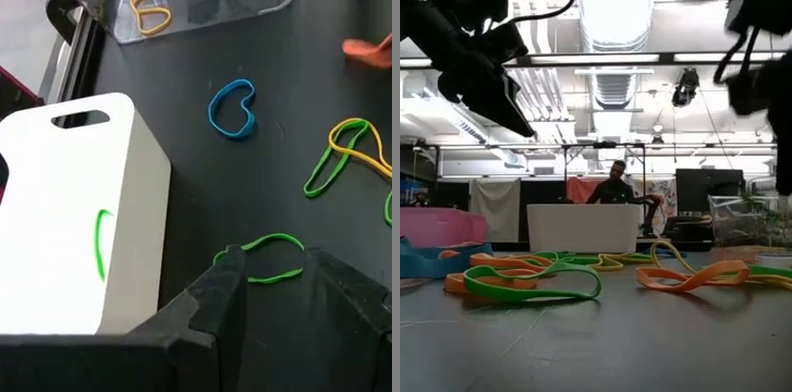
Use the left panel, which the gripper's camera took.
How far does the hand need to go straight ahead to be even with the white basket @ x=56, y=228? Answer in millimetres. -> about 203 mm
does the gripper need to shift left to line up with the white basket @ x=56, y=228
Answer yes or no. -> yes
